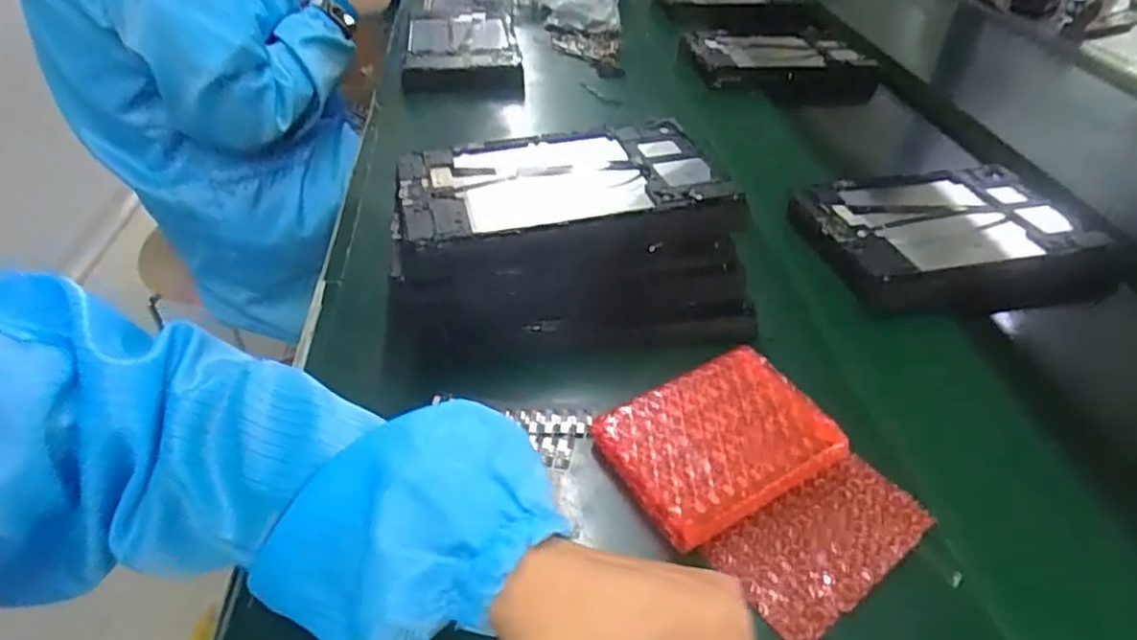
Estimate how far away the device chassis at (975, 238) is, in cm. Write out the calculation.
Opposite edges: (824, 260), (1110, 234)
Actual size ≈ 25.9 cm
Apparent size = sqrt((1110 - 824)^2 + (260 - 234)^2) = 287 px
Focal length ≈ 650 px
Depth = focal length * actual size / apparent size = 650 * 25.9 / 287 = 58.7 cm
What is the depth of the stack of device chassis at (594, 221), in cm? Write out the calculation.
Opposite edges: (392, 237), (747, 219)
Actual size ≈ 27.8 cm
Apparent size = sqrt((747 - 392)^2 + (237 - 219)^2) = 355 px
Depth = focal length * actual size / apparent size = 650 * 27.8 / 355 = 50.9 cm
